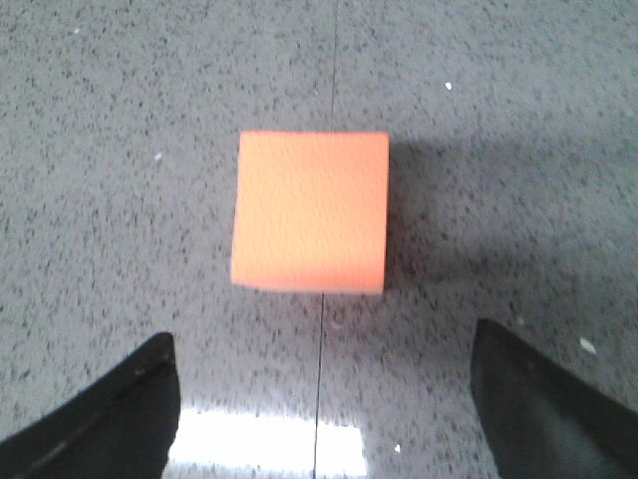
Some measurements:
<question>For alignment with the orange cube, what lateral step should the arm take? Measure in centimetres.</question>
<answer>left by 0.5</answer>
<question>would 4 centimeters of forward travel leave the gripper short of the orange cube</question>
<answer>Yes</answer>
